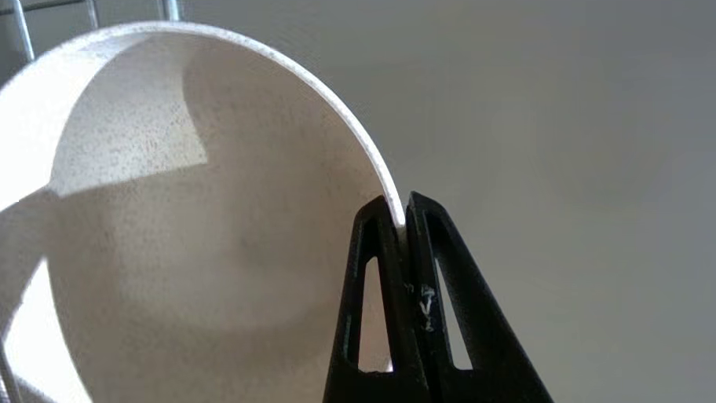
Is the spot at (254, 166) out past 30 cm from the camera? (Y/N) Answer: N.
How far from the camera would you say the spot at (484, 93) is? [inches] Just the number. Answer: 9.4
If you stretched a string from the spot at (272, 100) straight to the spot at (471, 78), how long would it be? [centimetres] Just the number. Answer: 12.1
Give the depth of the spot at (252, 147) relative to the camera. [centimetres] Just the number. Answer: 15.9
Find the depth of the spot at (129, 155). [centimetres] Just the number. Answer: 16.3
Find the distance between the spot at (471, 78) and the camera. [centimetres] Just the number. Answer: 23.9
